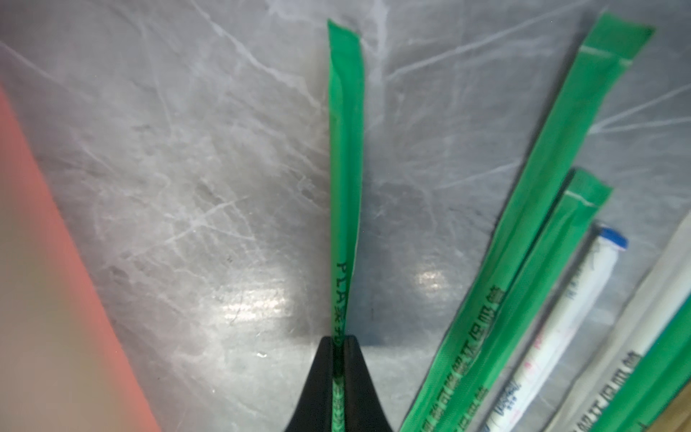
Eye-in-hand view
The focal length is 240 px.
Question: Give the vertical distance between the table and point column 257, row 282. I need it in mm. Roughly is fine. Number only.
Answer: 0

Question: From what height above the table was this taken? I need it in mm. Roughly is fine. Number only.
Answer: 86

